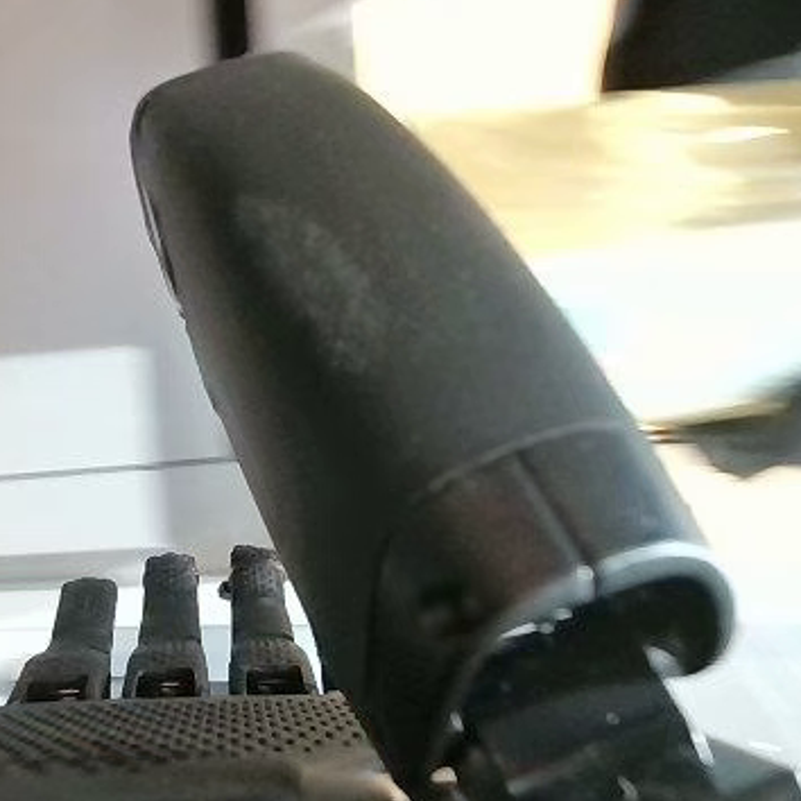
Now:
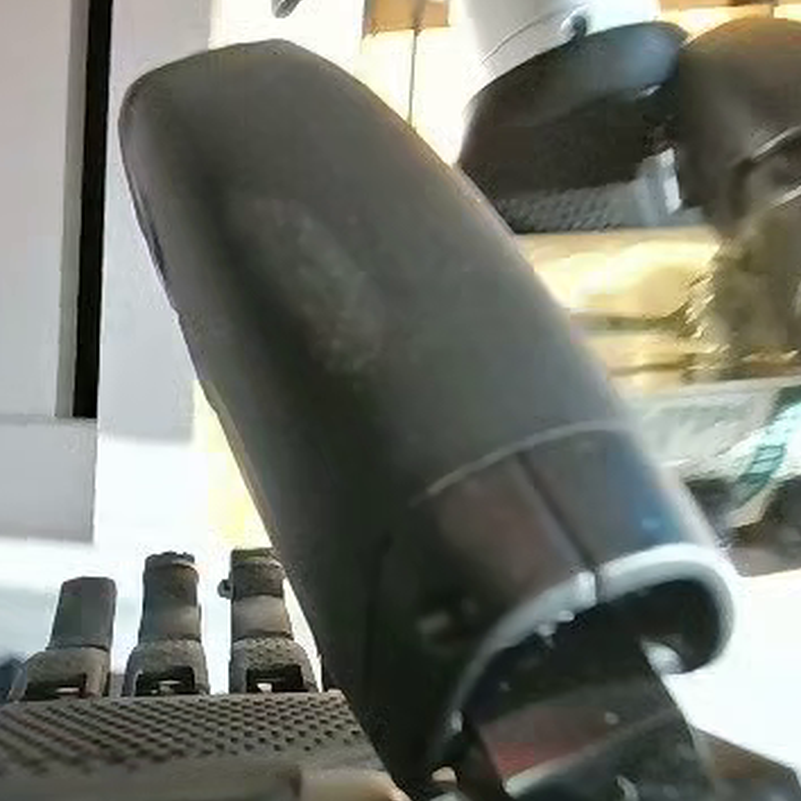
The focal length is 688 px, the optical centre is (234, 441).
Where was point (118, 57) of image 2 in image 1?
[263, 22]
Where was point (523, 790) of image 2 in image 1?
on the gripper
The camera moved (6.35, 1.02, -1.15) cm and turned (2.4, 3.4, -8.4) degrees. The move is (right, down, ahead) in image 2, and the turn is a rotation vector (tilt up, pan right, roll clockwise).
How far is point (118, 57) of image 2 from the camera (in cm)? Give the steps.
Match in image 1: (263, 22)
Lens distortion: small
Without the rotation = (263, 22) rotated by (-2.4, -3.4, 8.4) degrees = (279, 67)
Parallax in x = 279 - 118 = 161 px
Pixels from centre = 279 - 234 = 45 px
Depth = (focal length × move right - pixels from centre × move ahead) / parallax = (688 × 6.35 - 45 × (-1.15)) / 161 = (4368.8 - (-51.75)) / 161 = 4420.55 / 161 = 27.5 cm
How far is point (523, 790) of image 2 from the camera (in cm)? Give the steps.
Match in image 1: it moves with the camera, so can't triangulate
Depth ≈ 5.4 cm
